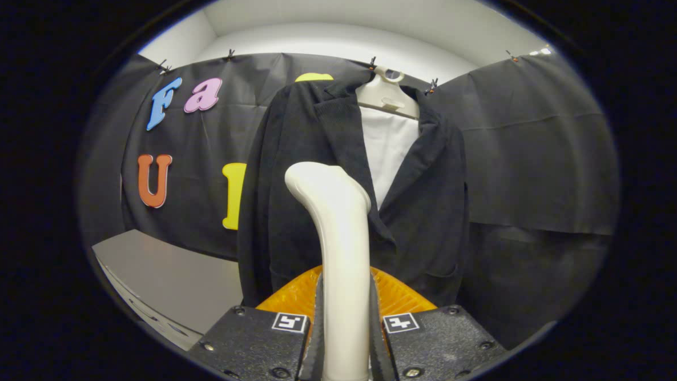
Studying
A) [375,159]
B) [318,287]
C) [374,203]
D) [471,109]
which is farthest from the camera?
[471,109]

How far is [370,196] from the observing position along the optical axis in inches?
9.14

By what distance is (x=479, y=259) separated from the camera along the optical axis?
44.0cm

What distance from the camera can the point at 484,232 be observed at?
444 millimetres

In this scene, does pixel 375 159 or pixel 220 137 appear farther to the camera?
pixel 220 137

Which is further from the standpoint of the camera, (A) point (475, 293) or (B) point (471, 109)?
(B) point (471, 109)

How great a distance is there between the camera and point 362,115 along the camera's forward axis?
26.6 cm

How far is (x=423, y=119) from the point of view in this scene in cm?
28.6

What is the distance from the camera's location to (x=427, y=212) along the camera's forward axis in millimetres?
269

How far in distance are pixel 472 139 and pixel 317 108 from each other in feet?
2.02

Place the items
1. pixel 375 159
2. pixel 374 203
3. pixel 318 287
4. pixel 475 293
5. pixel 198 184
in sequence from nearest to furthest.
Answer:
pixel 318 287, pixel 374 203, pixel 375 159, pixel 475 293, pixel 198 184

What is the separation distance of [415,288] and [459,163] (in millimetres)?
284

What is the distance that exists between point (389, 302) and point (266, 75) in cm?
96.8

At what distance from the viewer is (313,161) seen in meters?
0.24

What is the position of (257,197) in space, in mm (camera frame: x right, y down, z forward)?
(-122, 12, 257)

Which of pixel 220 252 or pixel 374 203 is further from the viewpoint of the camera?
pixel 220 252

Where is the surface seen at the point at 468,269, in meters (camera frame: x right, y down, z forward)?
(0.464, 0.328, 0.473)

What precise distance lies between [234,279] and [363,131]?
0.46 m

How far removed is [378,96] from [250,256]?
0.38 metres

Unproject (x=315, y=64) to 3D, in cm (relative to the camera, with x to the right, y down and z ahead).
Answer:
(-12.4, -70.2, 68.3)

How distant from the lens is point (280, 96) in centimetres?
27.5

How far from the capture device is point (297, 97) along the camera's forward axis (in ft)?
0.87

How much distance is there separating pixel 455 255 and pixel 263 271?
35.1 centimetres
